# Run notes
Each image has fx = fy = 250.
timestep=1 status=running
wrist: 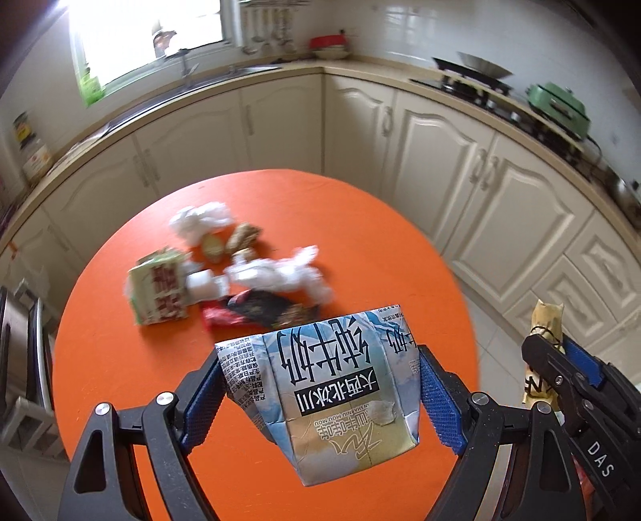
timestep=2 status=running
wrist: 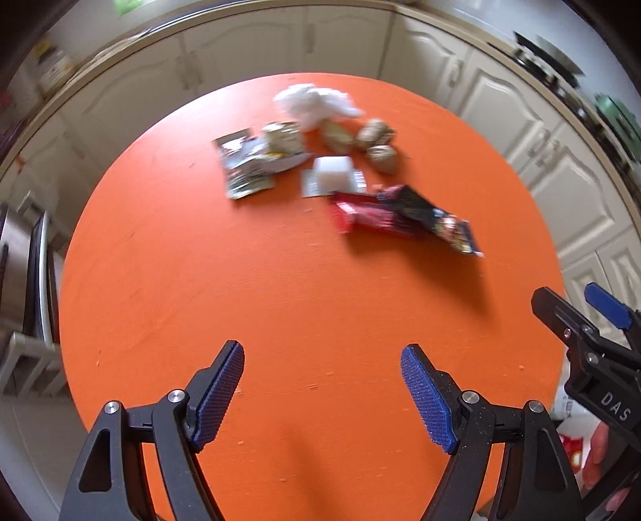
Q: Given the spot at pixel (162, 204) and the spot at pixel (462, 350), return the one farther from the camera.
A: The spot at pixel (162, 204).
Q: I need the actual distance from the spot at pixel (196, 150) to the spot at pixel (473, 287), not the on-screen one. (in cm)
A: Approx. 36.2cm.
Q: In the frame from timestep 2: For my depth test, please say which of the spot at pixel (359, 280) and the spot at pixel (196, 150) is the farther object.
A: The spot at pixel (196, 150).
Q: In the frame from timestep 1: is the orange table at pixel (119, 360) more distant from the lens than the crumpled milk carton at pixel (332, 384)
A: Yes.
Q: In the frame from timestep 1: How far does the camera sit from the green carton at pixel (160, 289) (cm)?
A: Approx. 24.8cm.
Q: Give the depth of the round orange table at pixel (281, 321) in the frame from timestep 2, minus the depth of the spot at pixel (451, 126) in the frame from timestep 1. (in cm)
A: -45.6cm.
